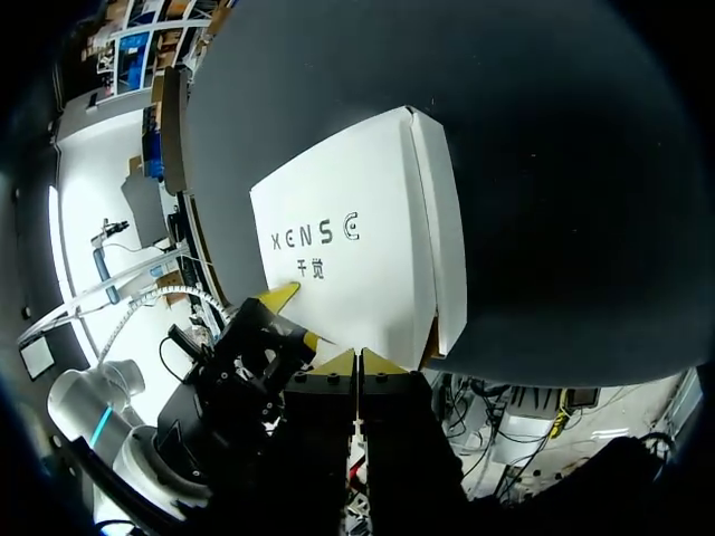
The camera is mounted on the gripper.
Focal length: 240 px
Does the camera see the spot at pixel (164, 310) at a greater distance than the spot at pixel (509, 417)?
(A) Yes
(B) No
(A)
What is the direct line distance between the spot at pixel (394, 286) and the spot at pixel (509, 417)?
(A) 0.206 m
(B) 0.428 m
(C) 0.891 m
(C)
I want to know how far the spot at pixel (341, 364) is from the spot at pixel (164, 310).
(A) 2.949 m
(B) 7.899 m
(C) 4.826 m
(A)
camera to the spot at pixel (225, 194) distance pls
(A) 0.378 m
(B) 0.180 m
(A)
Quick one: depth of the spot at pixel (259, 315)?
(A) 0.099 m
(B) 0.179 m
(B)
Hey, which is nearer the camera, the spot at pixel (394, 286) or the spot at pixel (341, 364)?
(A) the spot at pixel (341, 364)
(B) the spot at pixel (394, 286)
(A)
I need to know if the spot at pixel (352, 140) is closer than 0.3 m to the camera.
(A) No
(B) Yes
(B)
